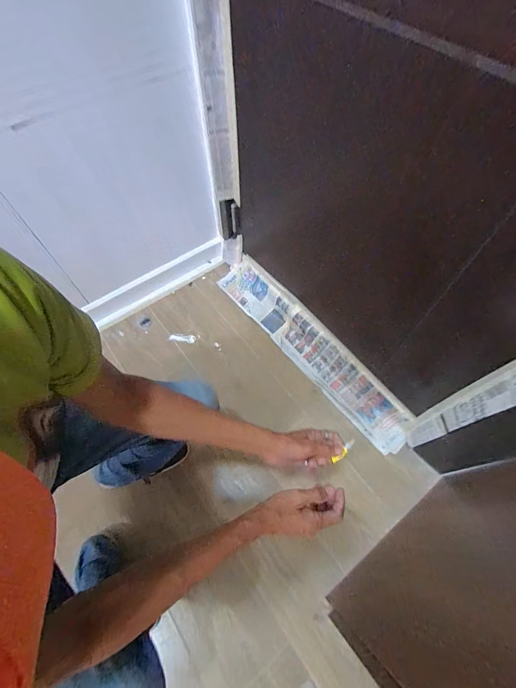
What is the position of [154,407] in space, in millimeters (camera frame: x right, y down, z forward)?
(-155, 95, 475)

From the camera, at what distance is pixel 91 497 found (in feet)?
3.07

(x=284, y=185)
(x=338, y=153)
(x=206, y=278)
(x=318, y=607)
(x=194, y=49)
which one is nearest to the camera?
(x=194, y=49)

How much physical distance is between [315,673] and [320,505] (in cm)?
59.8

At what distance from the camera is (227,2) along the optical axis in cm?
64.8

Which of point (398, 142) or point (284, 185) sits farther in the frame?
point (284, 185)

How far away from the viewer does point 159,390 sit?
47.2 cm

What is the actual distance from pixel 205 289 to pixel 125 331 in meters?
0.36

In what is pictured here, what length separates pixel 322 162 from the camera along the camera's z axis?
0.92m

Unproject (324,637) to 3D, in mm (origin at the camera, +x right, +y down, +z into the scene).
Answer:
(164, 721, 777)

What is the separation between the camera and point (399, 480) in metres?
0.93

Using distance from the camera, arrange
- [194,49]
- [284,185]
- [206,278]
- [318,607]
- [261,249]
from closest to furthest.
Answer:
[194,49]
[318,607]
[284,185]
[261,249]
[206,278]

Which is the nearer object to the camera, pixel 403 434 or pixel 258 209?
pixel 403 434

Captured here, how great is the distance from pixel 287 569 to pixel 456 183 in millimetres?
1091

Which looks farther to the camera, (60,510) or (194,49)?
(60,510)

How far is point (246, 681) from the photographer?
0.76m

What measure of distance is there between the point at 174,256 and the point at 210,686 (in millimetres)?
1285

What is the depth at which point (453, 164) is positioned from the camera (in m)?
0.77

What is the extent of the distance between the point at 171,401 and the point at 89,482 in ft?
2.27

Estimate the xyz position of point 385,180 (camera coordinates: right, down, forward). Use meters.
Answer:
(0.349, -0.446, 0.863)

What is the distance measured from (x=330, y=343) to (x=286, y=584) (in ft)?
2.25

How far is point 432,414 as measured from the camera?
0.83 m

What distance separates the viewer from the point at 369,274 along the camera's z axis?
3.354 ft
